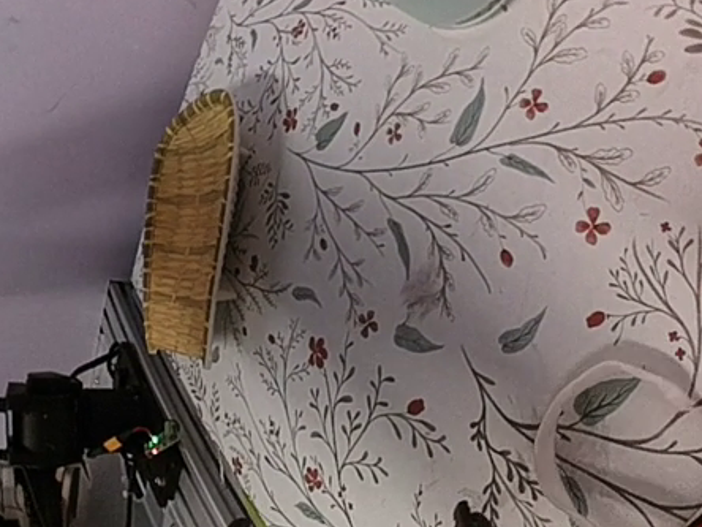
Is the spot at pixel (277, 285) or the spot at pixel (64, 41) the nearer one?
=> the spot at pixel (277, 285)
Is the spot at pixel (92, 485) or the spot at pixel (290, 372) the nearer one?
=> the spot at pixel (290, 372)
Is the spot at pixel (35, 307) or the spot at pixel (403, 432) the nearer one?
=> the spot at pixel (403, 432)
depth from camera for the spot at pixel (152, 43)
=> 566 mm
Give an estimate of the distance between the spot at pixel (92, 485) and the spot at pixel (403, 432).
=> 625 mm
